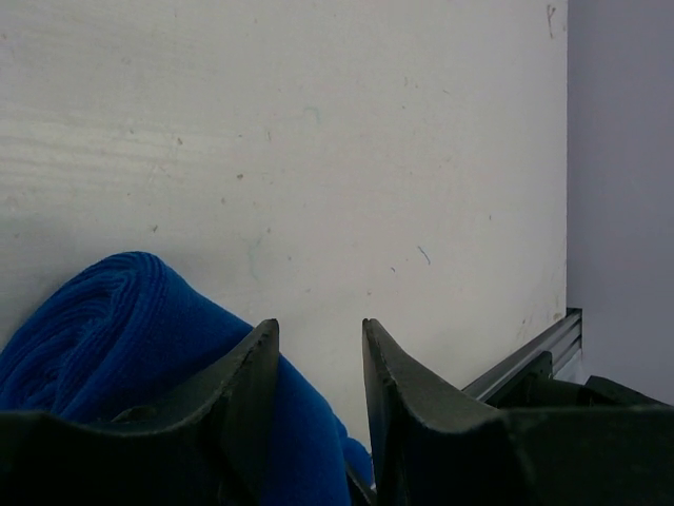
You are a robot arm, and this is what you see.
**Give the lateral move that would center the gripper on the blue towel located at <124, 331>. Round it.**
left by 0.06 m

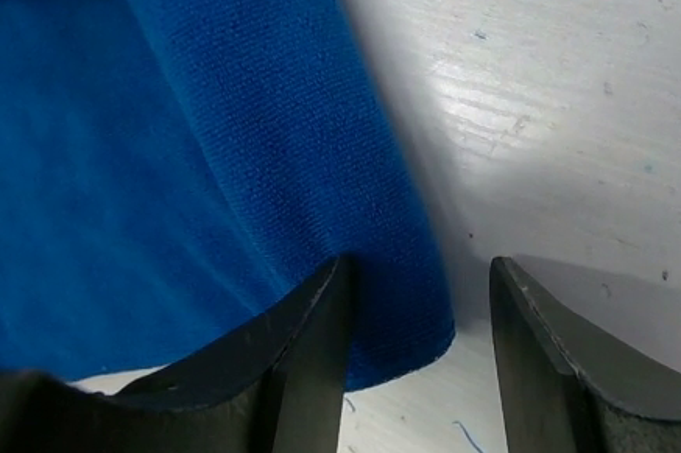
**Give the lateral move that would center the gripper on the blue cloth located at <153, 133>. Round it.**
left by 0.08 m

